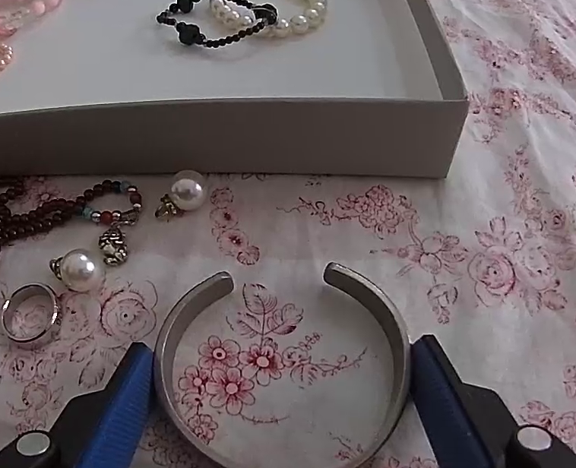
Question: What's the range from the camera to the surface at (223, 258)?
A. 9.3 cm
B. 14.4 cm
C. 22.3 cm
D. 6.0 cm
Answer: B. 14.4 cm

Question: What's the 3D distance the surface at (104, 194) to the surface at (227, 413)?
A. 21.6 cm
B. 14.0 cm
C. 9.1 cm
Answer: C. 9.1 cm

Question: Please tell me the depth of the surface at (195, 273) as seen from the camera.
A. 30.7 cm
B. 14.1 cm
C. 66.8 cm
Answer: B. 14.1 cm

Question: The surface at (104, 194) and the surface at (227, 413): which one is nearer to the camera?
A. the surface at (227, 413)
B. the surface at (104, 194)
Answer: A. the surface at (227, 413)

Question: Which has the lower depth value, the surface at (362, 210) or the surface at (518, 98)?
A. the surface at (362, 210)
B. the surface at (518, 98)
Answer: A. the surface at (362, 210)

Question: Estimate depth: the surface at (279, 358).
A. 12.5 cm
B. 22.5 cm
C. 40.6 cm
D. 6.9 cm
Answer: A. 12.5 cm

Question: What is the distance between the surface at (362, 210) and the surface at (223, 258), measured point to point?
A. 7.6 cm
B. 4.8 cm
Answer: B. 4.8 cm

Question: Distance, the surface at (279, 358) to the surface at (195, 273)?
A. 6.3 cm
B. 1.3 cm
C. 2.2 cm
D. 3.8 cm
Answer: D. 3.8 cm

